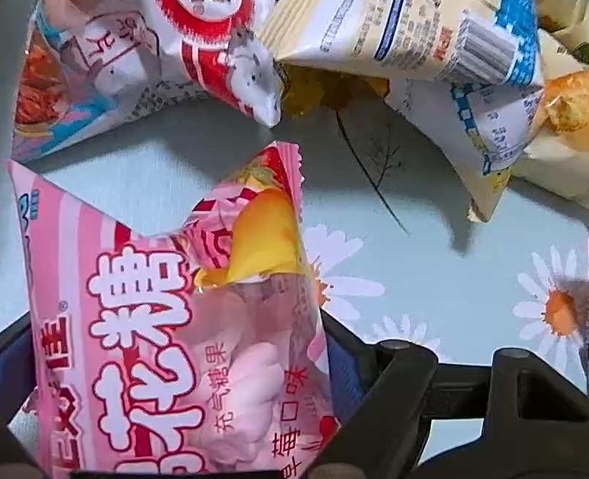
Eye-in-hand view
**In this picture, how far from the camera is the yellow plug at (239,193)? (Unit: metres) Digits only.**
no yellow plug in this image

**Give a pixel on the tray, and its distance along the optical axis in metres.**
no tray in view

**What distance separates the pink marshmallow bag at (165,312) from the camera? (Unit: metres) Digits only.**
0.117

